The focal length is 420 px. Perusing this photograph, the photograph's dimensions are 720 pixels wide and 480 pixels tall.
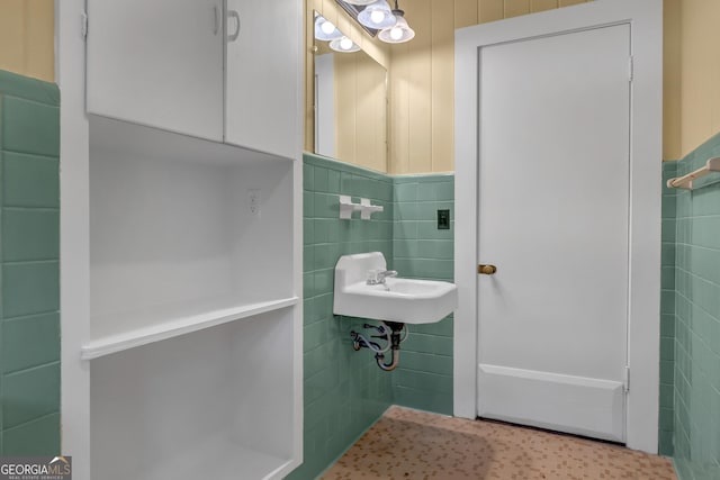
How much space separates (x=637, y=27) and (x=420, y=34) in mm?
1121

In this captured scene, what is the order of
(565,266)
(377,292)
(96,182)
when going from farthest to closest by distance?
(565,266), (377,292), (96,182)

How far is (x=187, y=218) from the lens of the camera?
1.62 metres

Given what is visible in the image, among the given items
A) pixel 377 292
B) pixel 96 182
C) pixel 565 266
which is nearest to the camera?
pixel 96 182

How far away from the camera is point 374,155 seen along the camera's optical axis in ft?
8.10

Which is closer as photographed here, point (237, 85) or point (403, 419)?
point (237, 85)

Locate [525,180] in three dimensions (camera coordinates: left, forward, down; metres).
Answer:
(-0.91, 2.32, -0.33)

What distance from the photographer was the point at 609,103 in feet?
6.99

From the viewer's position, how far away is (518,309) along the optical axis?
2.36 meters

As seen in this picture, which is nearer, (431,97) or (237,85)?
(237,85)

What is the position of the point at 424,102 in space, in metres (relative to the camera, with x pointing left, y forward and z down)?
(-0.39, 2.57, -0.83)

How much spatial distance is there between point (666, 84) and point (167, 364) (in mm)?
2519

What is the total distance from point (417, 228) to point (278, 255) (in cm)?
114

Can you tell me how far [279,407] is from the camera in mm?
1683

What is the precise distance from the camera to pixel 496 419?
2.43 m

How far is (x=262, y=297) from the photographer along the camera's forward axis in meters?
1.68

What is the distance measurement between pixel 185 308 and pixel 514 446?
5.73 feet

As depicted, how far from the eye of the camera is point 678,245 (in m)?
1.97

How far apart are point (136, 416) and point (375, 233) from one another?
143cm

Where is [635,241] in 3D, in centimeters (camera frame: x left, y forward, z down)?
(-135, 208, 1)

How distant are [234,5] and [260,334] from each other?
1.18m

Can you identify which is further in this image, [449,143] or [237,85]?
[449,143]

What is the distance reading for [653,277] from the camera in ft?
6.74
